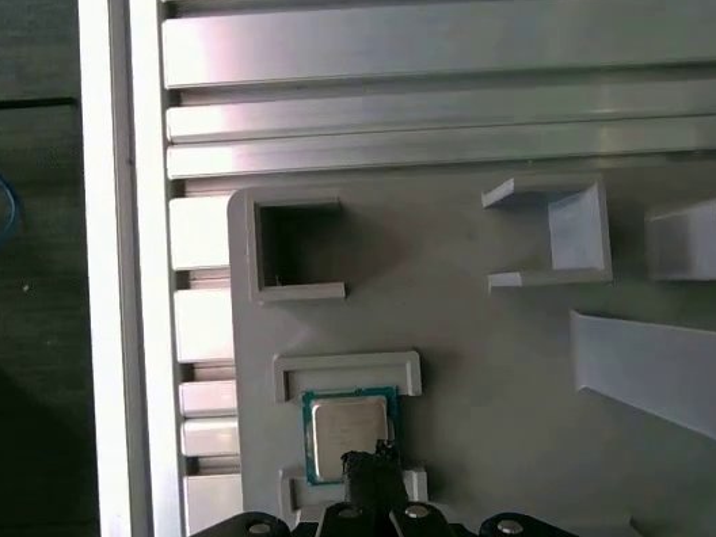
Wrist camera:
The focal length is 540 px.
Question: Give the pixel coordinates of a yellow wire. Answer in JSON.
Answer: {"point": null}

Question: Find the distance between point (109, 183) and the camera. Report lengths in mm. Answer in JSON.
Answer: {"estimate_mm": 229}

Question: Where in the image do you see the cpu, and how far from the camera (in mm)? Answer in JSON.
Answer: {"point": [346, 426], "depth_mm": 209}

